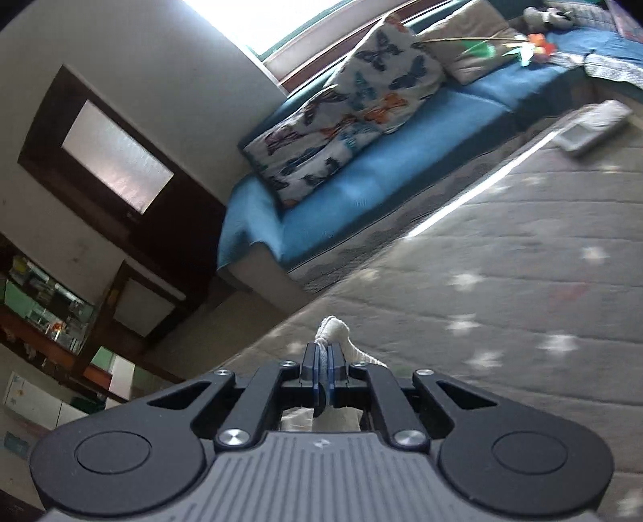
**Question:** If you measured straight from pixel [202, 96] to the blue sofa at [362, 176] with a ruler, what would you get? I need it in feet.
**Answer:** 3.5 feet.

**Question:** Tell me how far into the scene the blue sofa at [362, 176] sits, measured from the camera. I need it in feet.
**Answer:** 3.9 feet.

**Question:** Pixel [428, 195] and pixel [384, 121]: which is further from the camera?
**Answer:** Pixel [384, 121].

